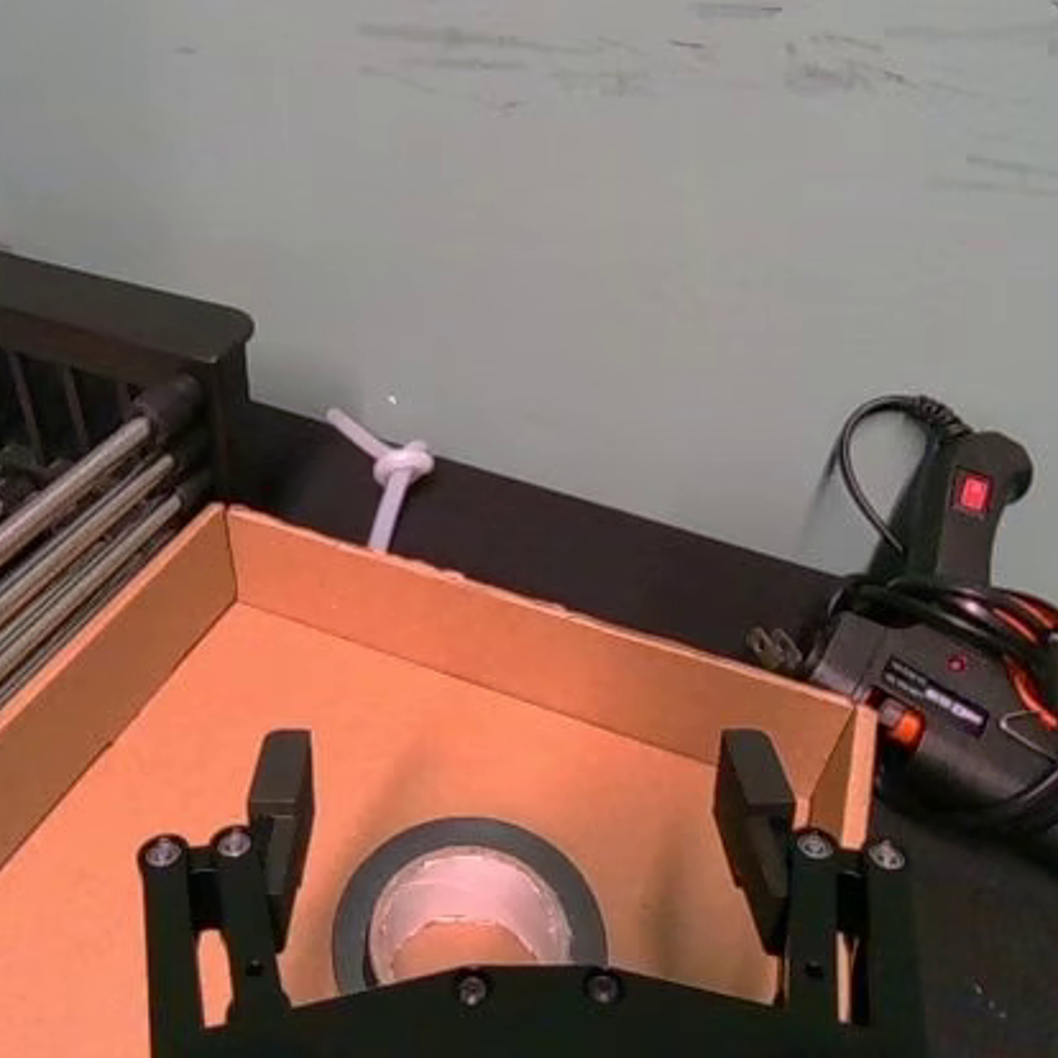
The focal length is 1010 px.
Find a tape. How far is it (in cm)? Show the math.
Pixel: (466, 867)
Edges: (336, 912), (587, 884)
Size in the image = √((587 − 336)² + (912 − 884)²) = 253 px
Actual size ≈ 5.7 cm
Distance from the camera = focal length × actual size ÷ size in the image = 1010 × 5.7 ÷ 253 = 22.8 cm
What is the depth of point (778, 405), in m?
0.34
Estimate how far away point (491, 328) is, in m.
0.37
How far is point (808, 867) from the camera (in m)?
0.15
